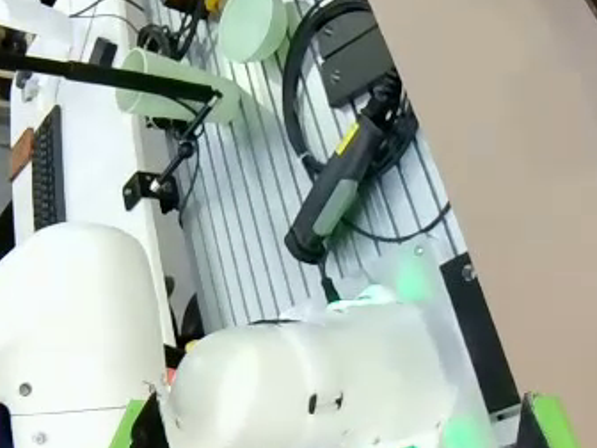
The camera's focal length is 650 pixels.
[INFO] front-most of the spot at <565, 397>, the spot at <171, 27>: The spot at <565, 397>
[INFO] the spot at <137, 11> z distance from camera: 1124 mm
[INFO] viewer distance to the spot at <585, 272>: 368 mm
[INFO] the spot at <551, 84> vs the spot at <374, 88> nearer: The spot at <551, 84>
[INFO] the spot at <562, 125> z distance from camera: 386 mm
